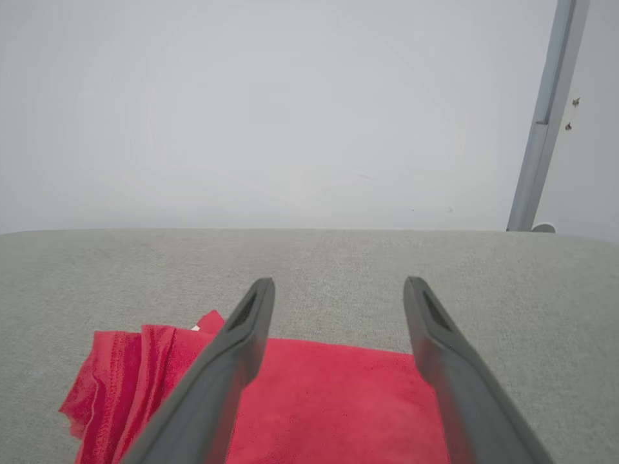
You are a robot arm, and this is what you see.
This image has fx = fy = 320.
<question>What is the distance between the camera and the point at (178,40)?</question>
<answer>Approx. 0.485 m</answer>
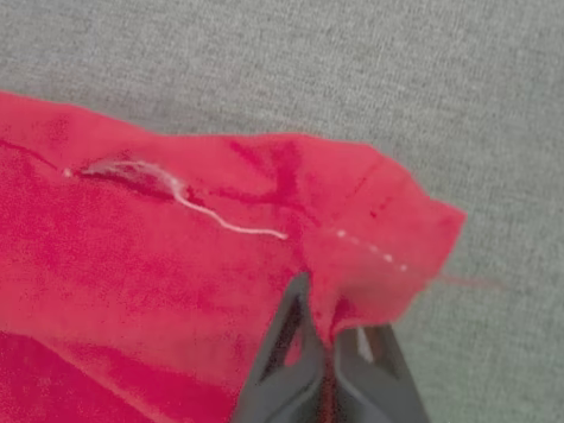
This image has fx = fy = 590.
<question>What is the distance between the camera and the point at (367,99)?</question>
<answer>Approx. 0.197 m</answer>
